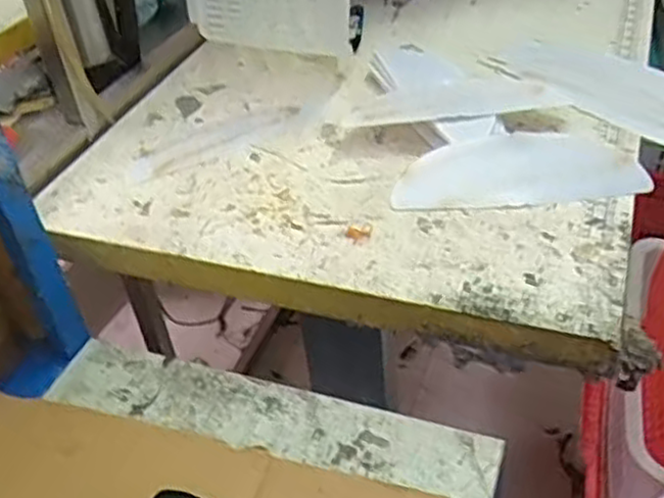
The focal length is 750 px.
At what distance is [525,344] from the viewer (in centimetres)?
55.2

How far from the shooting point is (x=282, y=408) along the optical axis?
1.938 feet

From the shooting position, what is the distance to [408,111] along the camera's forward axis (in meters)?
0.73

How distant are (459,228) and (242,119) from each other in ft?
0.95

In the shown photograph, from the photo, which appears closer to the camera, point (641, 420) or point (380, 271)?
point (380, 271)

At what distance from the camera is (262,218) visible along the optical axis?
2.195 ft

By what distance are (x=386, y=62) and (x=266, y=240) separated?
314mm

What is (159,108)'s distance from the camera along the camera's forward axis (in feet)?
2.78

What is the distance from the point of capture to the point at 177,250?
64.6 centimetres

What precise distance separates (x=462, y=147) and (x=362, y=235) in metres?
0.13

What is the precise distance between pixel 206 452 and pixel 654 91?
568mm

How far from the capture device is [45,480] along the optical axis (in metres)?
0.56

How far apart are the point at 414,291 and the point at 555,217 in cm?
14.8

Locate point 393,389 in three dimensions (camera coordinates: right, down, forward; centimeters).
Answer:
(11.1, 25.3, 137.1)

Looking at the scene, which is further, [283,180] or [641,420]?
[641,420]

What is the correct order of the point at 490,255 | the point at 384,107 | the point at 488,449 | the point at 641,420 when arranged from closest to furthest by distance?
the point at 488,449 → the point at 490,255 → the point at 384,107 → the point at 641,420

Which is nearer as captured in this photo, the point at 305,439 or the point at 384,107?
the point at 305,439

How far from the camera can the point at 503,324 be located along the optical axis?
0.55 metres

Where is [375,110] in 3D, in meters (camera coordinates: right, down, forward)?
(0.043, -0.138, 0.744)

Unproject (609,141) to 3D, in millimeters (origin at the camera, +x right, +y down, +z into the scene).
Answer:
(260, -101, 706)

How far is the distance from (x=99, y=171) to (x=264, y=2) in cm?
25.2

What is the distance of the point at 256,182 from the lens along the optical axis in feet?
2.33

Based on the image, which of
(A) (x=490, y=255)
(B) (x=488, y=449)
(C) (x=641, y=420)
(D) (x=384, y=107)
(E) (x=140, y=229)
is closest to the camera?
(B) (x=488, y=449)
